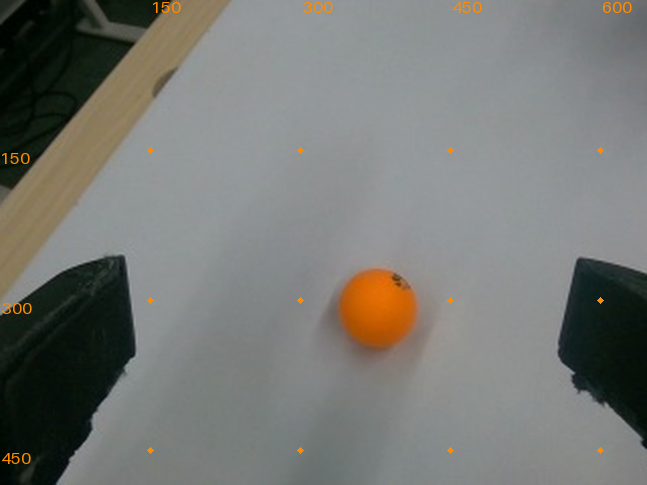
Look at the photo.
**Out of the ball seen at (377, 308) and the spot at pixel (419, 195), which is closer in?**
From the camera's viewpoint, the closer of the ball seen at (377, 308) and the spot at pixel (419, 195) is the ball seen at (377, 308).

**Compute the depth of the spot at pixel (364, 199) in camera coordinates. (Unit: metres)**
The spot at pixel (364, 199) has a depth from the camera of 0.293 m.

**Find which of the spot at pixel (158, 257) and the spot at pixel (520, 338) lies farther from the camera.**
Comparing how far the spot at pixel (158, 257) and the spot at pixel (520, 338) are from the camera, the farther is the spot at pixel (158, 257).

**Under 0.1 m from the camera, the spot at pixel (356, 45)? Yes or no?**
No

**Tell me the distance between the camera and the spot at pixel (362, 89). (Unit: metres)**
The camera sees the spot at pixel (362, 89) at a depth of 0.339 m.

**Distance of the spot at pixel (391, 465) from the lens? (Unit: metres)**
From where the picture was taken, the spot at pixel (391, 465) is about 0.218 m away.

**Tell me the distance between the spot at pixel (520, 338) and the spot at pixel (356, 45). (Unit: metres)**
Taking depth into account, the spot at pixel (520, 338) and the spot at pixel (356, 45) are 0.261 m apart.

